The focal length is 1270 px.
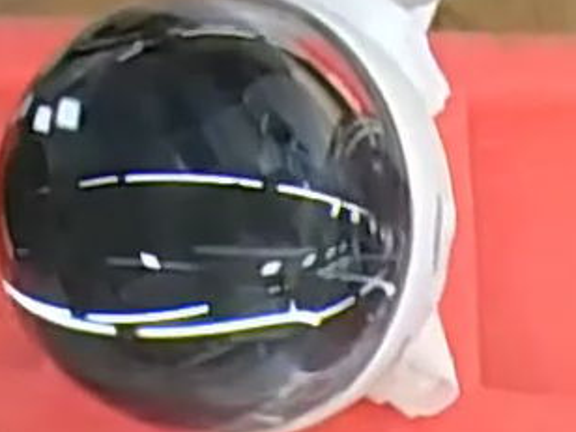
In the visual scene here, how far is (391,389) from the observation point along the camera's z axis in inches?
9.22

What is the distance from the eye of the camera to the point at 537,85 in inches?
10.55

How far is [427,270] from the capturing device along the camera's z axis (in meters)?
0.204

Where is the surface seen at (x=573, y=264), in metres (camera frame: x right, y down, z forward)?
(0.057, 0.010, 0.260)

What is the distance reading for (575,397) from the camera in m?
0.250

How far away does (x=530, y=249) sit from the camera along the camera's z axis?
0.259 meters

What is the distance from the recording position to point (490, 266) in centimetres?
25.7

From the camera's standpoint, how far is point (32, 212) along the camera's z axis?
0.200 metres

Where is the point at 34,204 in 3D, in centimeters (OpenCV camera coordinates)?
(-4.0, -0.2, 20.0)

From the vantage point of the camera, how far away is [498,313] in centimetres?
25.4

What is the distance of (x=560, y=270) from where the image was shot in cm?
25.9

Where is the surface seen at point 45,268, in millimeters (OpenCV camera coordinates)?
(-38, 8, 201)
